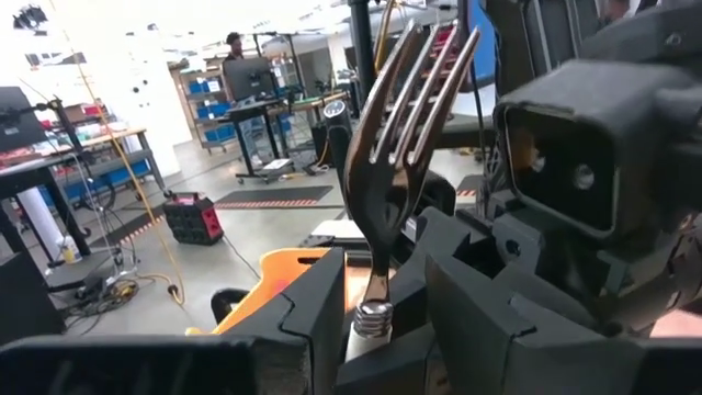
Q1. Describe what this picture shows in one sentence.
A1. A dark gripper holds a metal fork upright in a bright workshop with desks, monitors, shelves of blue bins and cables on the floor.

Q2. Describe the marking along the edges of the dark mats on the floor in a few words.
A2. Diagonal red and white stripes

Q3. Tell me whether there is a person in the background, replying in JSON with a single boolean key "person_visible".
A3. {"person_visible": true}

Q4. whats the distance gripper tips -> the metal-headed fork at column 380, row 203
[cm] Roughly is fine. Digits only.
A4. 2

